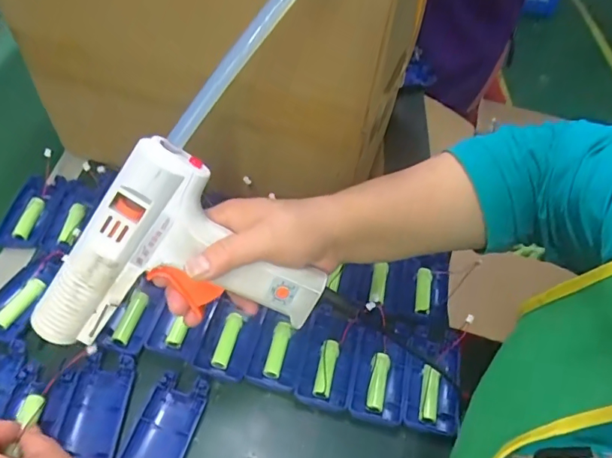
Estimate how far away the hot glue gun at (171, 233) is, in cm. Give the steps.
Edges: (101, 200), (302, 325)
True size ≈ 17.6 cm
Size in pixels = sqrt((302 - 101)^2 + (325 - 200)^2) = 237 px
Focal length ≈ 490 px
Depth = focal length * true size / size in pixels = 490 * 17.6 / 237 = 36.4 cm
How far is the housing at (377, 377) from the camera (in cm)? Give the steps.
Edges: (380, 334), (366, 421)
True size ≈ 7.7 cm
Size in pixels = sqrt((380 - 366)^2 + (421 - 334)^2) = 88 px
Depth = focal length * true size / size in pixels = 490 * 7.7 / 88 = 42.9 cm
